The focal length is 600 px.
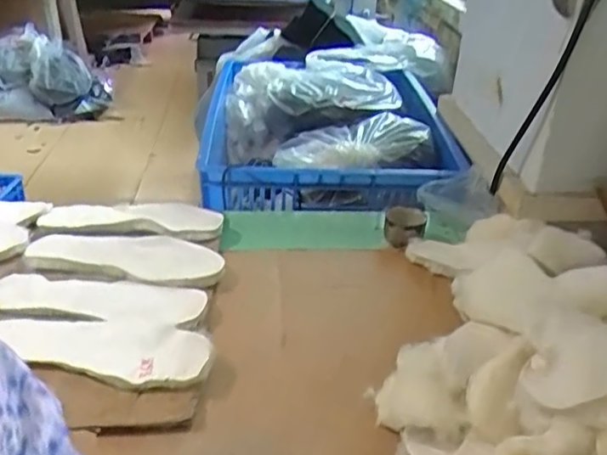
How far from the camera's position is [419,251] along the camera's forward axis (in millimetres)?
869

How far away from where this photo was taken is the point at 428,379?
1.910 ft

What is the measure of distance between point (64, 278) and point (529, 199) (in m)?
0.67

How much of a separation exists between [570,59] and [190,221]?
1.937ft

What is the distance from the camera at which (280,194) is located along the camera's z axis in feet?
3.38

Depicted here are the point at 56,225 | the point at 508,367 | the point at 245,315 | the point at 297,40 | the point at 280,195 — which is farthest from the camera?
the point at 297,40

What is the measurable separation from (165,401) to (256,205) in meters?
0.49

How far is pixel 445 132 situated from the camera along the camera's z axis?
114.3 centimetres

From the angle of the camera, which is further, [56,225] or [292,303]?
[56,225]

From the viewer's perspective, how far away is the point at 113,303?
29.52 inches

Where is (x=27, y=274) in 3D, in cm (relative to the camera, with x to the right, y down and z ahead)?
(-36.1, 6.2, 78.6)

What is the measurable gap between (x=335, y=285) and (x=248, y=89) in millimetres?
680

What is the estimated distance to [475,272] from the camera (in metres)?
0.80

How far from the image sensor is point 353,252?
35.96 inches

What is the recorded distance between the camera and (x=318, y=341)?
75.0 cm

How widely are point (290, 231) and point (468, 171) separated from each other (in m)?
0.31

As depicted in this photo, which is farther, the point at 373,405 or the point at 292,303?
the point at 292,303

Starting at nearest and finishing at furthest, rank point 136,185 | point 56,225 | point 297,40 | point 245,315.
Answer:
point 245,315
point 56,225
point 297,40
point 136,185

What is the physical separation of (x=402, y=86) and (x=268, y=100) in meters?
0.32

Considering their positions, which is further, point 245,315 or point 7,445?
point 245,315

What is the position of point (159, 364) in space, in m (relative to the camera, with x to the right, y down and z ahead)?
(-0.155, 0.147, 0.644)

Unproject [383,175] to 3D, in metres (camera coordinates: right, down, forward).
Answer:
(0.135, -0.088, 1.007)

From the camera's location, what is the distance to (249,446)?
23.25 inches
